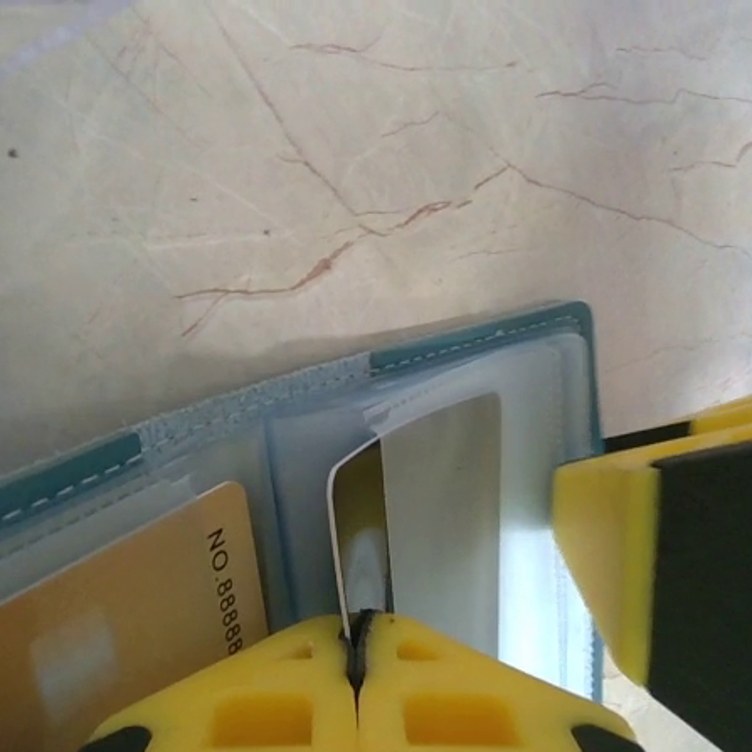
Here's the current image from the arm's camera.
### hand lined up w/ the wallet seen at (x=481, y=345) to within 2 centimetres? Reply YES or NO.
NO.

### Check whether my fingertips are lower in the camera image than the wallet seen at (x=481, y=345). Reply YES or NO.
YES.

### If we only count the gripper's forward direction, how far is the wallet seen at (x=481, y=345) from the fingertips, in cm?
4.7 centimetres.

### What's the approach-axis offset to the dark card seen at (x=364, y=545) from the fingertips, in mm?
18 millimetres.

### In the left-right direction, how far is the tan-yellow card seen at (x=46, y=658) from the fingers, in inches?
Left by 1.5 inches.

